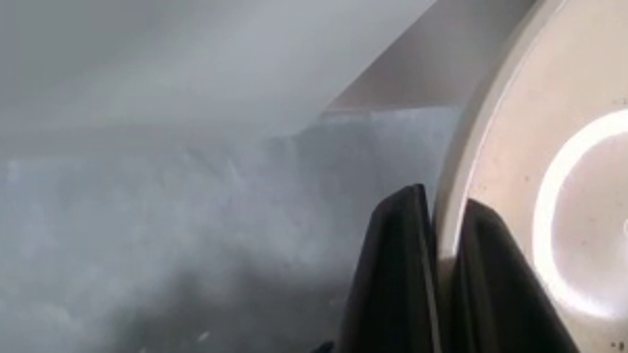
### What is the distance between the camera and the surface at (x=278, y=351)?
743 mm.

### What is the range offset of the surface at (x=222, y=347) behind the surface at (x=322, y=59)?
292 mm.

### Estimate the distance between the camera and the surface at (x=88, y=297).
693 mm.

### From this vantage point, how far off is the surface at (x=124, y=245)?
711 mm.

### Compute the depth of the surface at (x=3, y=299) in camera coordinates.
669 mm.

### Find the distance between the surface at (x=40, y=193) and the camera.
693 mm.

